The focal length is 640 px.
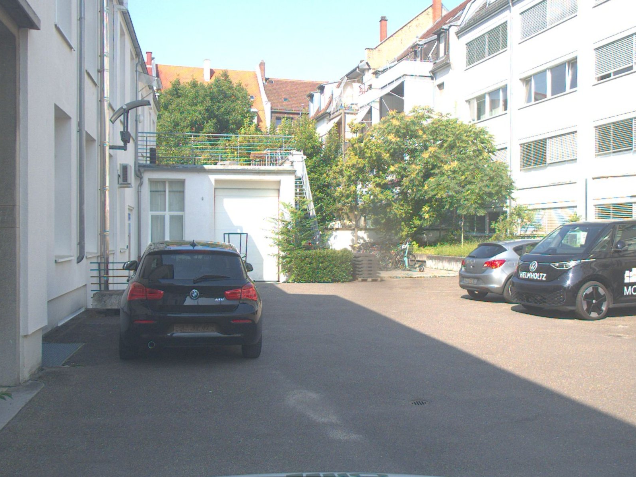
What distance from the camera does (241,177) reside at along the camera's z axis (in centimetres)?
2348

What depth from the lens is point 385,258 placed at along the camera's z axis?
27143 mm

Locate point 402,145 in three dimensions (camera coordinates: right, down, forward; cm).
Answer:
(408, -426, 3096)

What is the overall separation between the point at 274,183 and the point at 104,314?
13.2 metres

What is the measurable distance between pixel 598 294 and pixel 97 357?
939cm

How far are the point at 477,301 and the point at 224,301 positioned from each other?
9.70 metres

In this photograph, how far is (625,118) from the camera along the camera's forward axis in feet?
82.5

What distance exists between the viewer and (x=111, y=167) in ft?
55.5

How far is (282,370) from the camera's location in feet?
24.7

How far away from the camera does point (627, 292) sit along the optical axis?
41.9 ft

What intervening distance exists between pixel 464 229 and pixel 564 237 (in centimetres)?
1868

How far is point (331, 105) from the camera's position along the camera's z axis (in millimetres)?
53108

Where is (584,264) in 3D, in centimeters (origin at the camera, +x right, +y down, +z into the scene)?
(513, 49, 1249)

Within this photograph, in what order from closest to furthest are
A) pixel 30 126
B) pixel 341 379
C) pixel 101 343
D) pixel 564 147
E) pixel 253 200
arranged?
pixel 30 126
pixel 341 379
pixel 101 343
pixel 253 200
pixel 564 147

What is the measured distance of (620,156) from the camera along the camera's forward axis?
84.0 ft

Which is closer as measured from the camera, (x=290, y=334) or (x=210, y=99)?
(x=290, y=334)

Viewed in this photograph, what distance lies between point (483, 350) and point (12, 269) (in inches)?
240

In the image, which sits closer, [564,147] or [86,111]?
[86,111]

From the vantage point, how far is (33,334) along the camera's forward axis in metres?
6.69

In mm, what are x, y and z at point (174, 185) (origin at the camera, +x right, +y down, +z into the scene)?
(-5328, -1861, 23639)

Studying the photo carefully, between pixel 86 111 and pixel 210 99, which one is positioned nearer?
pixel 86 111

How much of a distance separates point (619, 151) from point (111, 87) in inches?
768

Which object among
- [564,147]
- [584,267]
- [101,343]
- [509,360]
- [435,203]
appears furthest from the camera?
[435,203]
